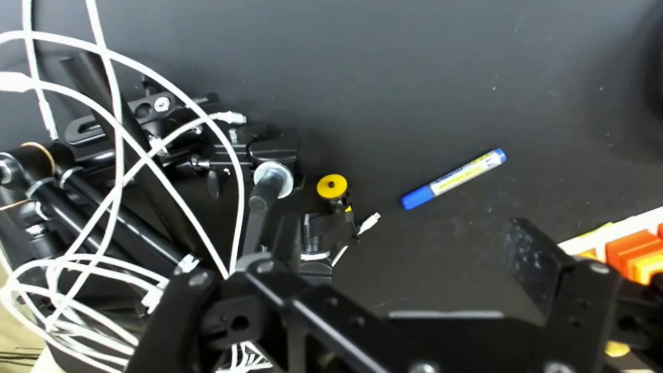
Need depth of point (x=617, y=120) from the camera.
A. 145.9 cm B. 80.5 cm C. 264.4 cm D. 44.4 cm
D
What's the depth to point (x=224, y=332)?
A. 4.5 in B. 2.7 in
A
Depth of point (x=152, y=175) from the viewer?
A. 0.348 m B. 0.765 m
A
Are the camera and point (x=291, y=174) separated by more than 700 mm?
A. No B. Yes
A
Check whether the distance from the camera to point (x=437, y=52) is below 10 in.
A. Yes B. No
B
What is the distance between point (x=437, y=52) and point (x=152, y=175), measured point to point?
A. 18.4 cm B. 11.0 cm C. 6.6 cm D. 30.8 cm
D
